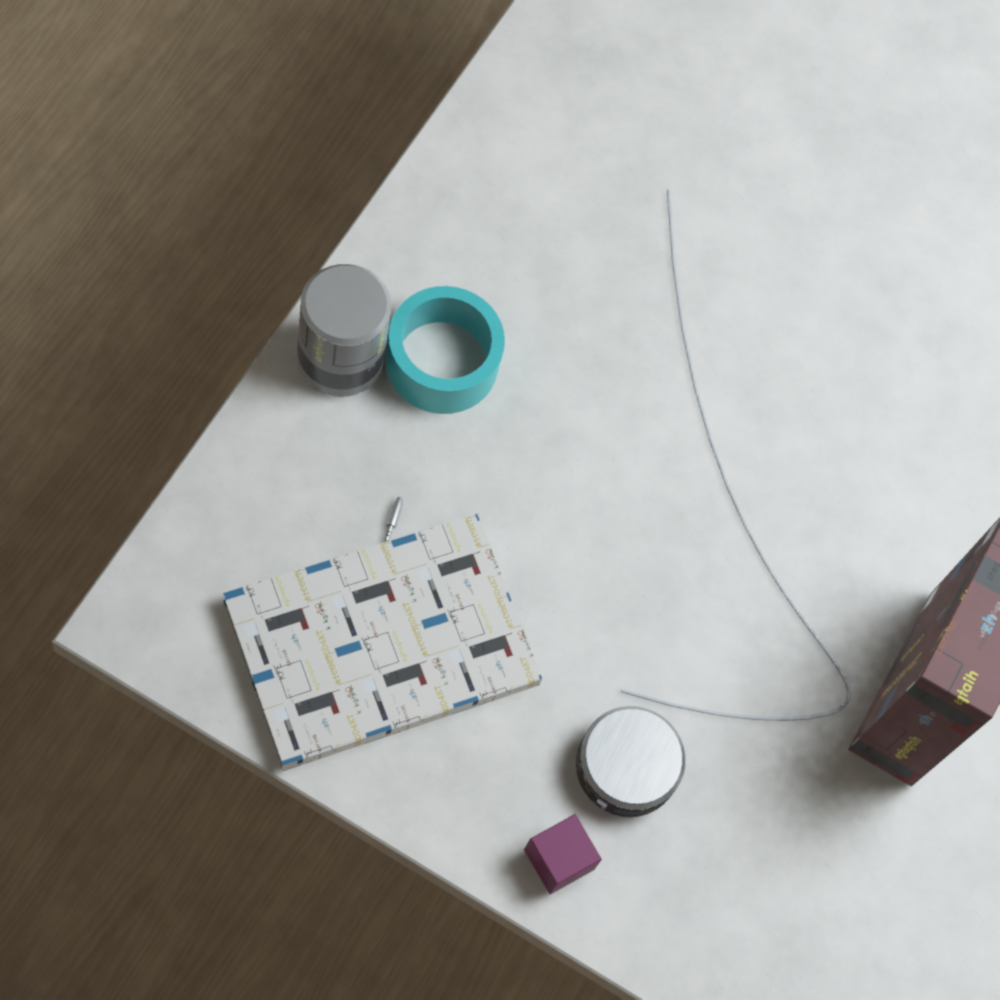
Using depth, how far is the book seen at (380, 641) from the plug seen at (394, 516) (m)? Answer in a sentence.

I get 0.11 m.

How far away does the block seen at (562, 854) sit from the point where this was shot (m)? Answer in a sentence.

The camera is 1.70 m from the block seen at (562, 854).

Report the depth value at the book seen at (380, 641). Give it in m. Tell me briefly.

Approximately 1.77 m.

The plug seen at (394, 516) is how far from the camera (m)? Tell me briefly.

Roughly 1.82 m.

